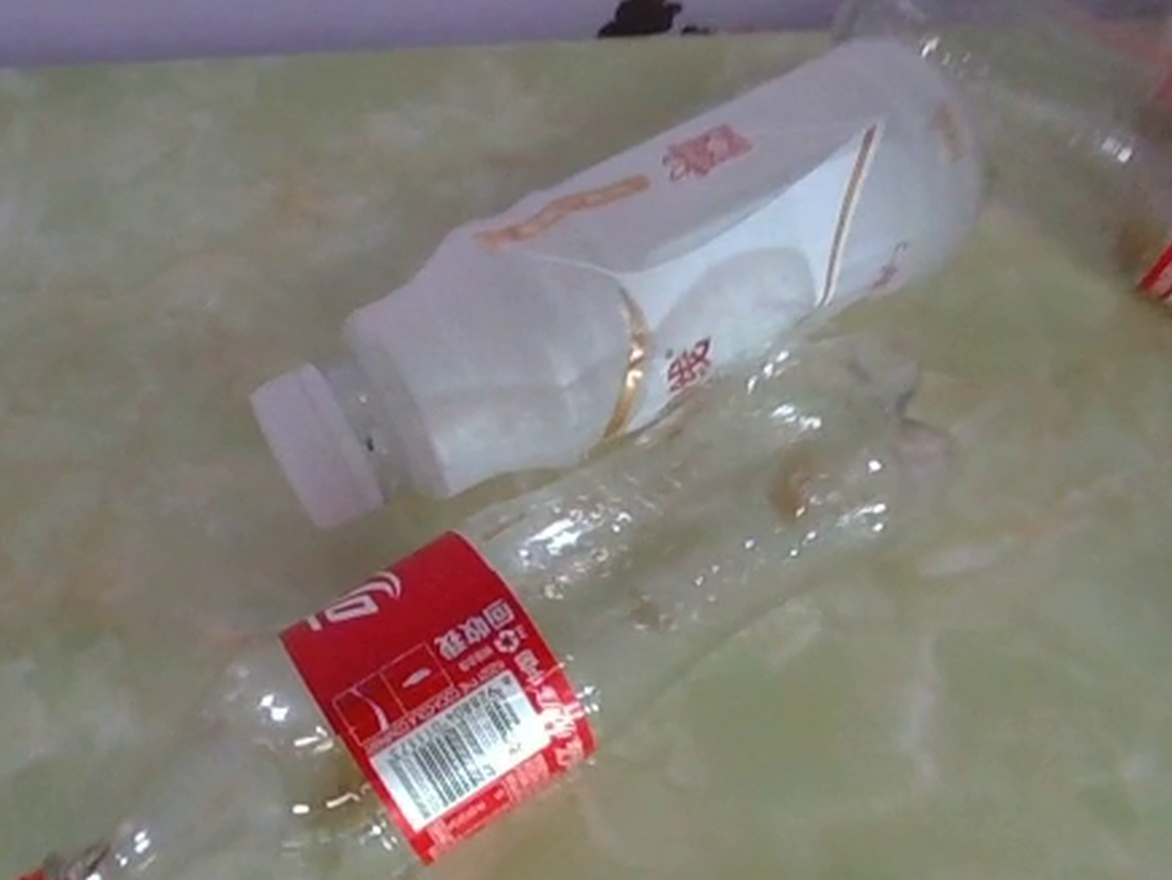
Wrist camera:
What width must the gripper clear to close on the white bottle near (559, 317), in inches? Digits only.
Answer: 2.3
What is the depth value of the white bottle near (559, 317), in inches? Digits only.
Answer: 9.9
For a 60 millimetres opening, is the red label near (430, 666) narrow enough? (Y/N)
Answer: Y
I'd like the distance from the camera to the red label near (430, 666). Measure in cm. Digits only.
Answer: 21.5
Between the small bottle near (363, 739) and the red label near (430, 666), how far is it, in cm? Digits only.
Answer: 2.0
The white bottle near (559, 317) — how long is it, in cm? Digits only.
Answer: 19.7
